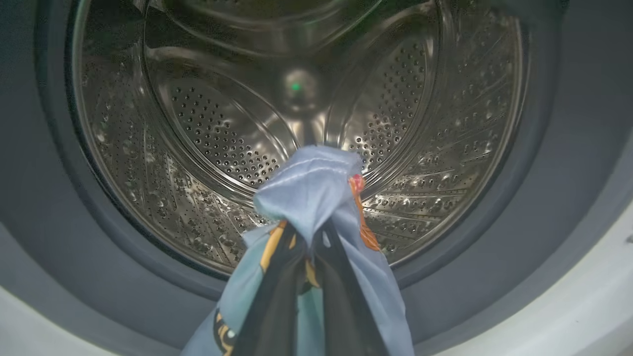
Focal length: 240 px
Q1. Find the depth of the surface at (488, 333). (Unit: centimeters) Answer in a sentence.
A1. From where the picture was taken, the surface at (488, 333) is about 15.7 cm away.

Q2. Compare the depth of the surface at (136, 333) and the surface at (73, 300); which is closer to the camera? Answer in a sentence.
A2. From the camera's viewpoint, the closer of the surface at (136, 333) and the surface at (73, 300) is the surface at (73, 300).

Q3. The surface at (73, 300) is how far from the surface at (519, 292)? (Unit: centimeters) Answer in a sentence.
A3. The estimated distance from the surface at (73, 300) to the surface at (519, 292) is 24.9 cm.

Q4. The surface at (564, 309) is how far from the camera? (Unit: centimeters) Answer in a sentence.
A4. From where the picture was taken, the surface at (564, 309) is about 15.3 cm away.

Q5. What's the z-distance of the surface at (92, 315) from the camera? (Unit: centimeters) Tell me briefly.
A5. The surface at (92, 315) sits 12.5 cm from the camera.

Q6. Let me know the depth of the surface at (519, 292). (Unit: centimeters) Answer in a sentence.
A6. In camera coordinates, the surface at (519, 292) has a depth of 14.3 cm.

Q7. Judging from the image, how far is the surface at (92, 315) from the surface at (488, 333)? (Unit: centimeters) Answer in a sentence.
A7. Going straight from the surface at (92, 315) to the surface at (488, 333) covers 23.9 cm.

